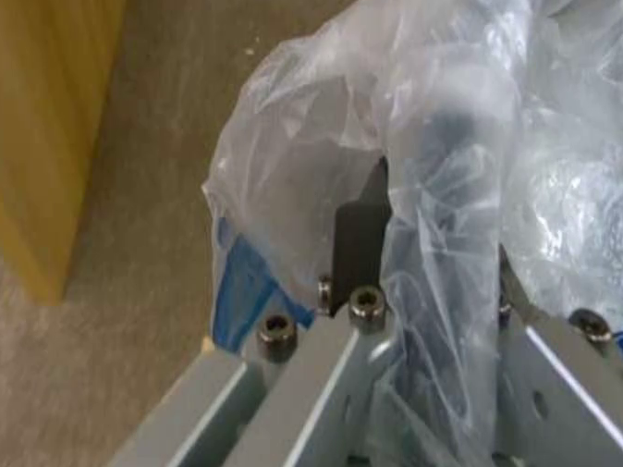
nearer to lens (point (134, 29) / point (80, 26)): Point (80, 26)
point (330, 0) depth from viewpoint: 69.9 cm
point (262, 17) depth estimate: 66.4 cm
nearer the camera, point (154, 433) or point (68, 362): Point (154, 433)
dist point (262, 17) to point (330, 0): 11.3 cm
